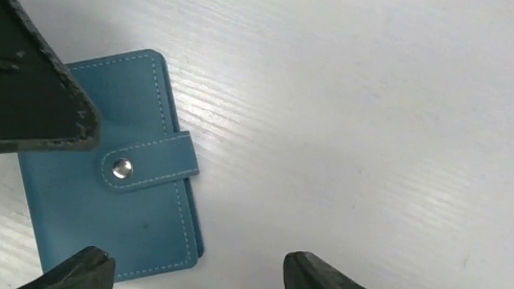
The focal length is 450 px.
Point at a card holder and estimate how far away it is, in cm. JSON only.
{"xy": [111, 192], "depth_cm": 21.0}
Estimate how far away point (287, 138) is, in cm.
22.9
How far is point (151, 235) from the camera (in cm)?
21.3
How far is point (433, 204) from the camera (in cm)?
23.3
